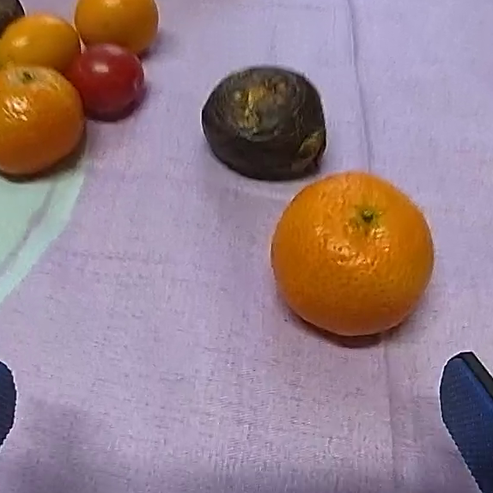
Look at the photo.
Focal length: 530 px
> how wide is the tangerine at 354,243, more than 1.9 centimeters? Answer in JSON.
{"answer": true}
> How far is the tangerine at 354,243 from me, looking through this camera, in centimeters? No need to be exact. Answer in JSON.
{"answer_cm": 13}
